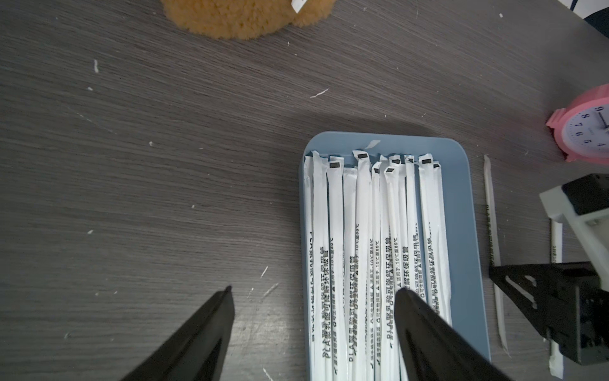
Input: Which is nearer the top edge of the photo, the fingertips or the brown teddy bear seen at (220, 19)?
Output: the brown teddy bear seen at (220, 19)
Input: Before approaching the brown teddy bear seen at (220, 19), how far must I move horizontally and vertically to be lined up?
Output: left by 0.072 meters, then up by 0.123 meters
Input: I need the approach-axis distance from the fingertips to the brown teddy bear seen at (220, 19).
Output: 0.150 meters
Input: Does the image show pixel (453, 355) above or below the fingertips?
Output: below
